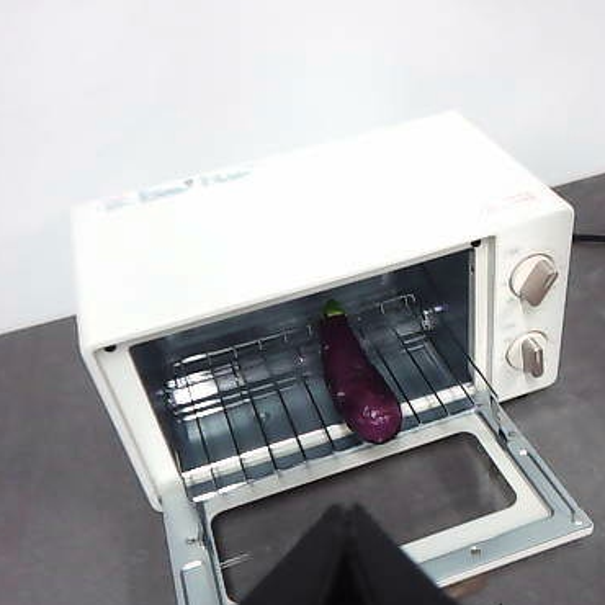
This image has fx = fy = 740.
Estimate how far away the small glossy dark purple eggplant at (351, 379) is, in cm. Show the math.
True size ≈ 3.9 cm
Opposite edges: (330, 393), (373, 366)
Size in the image = √((373 - 330)² + (393 - 366)²) = 51 px
Depth = focal length · true size / size in the image = 740 · 3.9 / 51 = 56.6 cm
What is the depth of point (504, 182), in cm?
57.1
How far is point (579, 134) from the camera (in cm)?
94.0
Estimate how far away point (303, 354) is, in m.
0.713
